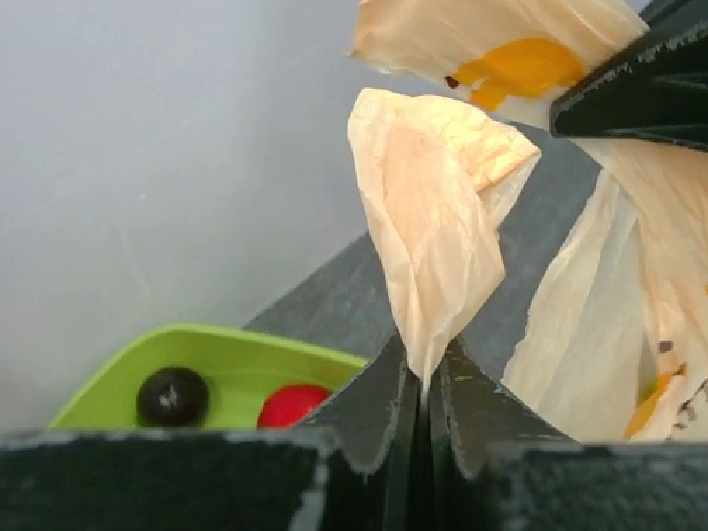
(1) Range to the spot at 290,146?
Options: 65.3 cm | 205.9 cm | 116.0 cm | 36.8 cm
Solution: 65.3 cm
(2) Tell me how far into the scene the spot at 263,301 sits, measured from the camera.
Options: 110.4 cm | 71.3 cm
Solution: 71.3 cm
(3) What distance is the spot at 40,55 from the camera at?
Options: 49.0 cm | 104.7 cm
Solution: 49.0 cm
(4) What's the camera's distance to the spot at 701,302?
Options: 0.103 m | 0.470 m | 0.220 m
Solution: 0.220 m
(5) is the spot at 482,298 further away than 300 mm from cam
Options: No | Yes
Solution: No
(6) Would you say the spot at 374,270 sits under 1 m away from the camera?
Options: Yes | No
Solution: Yes
